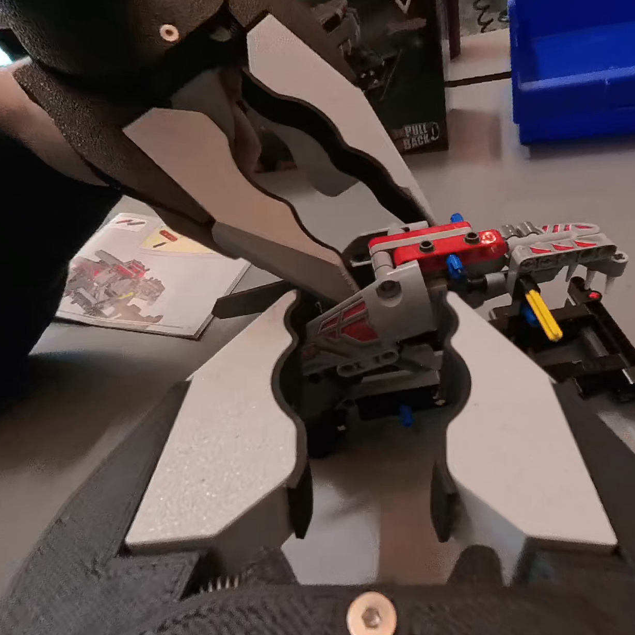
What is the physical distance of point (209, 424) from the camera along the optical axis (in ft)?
0.275

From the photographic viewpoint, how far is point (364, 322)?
0.457ft

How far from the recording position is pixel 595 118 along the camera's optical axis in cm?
30.1

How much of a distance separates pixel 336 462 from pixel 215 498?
13.7 centimetres

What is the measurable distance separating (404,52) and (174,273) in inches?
9.88

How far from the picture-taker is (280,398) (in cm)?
9.0

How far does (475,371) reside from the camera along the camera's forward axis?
0.090 metres

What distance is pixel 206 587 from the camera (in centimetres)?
6.4

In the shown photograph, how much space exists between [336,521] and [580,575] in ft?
0.458

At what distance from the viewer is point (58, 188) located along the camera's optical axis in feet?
0.731

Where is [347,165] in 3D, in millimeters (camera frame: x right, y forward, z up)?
(14, 166, 60)

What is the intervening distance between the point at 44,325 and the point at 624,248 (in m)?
0.366

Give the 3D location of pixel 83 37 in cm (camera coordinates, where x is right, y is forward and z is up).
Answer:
(-7.1, 14.5, 8.7)

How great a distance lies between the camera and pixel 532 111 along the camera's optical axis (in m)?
0.305

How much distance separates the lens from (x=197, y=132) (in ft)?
0.490

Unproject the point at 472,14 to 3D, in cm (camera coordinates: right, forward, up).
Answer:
(52.9, 135.5, 100.1)
